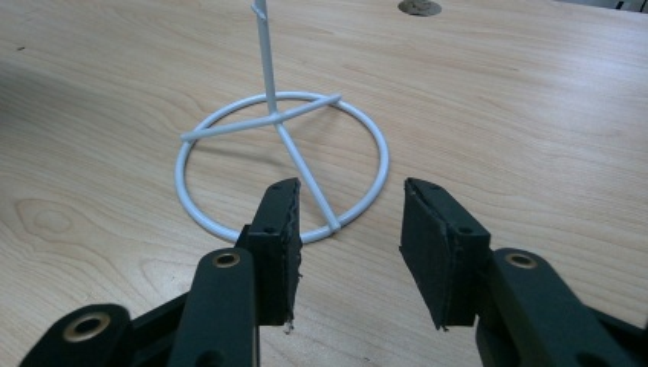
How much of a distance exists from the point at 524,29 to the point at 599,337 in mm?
376

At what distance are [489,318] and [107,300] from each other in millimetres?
164

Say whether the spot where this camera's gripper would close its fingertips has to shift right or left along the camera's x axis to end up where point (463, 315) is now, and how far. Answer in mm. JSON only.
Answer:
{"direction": "right", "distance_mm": 23}

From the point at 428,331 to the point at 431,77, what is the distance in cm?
21.0

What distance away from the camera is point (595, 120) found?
0.786 feet

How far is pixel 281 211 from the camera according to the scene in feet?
0.271

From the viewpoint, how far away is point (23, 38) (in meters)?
0.334

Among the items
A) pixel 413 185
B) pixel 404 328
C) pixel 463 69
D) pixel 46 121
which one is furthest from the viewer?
pixel 463 69

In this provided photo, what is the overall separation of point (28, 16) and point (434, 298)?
1.671 ft

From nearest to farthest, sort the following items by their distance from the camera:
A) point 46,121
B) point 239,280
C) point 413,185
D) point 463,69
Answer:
point 239,280 < point 413,185 < point 46,121 < point 463,69

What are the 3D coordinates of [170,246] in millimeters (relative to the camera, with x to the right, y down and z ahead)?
(-80, 34, 174)

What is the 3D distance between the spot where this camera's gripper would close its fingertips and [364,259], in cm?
6.5

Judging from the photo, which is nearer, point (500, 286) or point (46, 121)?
point (500, 286)

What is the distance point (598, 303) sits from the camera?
0.152 metres

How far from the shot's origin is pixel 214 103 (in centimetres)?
25.8

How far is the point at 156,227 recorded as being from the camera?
0.183 meters

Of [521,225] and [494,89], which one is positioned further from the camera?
[494,89]

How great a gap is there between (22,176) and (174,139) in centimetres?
9.4

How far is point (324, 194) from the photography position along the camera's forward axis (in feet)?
0.643

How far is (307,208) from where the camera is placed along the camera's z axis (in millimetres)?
190

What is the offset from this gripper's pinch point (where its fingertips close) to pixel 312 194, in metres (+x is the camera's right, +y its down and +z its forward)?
(-0.015, 0.000, 0.083)

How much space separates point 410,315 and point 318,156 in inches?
4.38

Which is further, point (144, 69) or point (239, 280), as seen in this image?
point (144, 69)

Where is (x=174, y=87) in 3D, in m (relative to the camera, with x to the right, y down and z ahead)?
(-0.123, -0.079, 0.274)

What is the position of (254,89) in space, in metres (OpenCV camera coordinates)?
(-0.056, -0.076, 0.270)

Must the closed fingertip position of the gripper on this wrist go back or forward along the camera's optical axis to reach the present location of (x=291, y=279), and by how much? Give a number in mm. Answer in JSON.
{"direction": "back", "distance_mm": 32}

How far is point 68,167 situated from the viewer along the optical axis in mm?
214
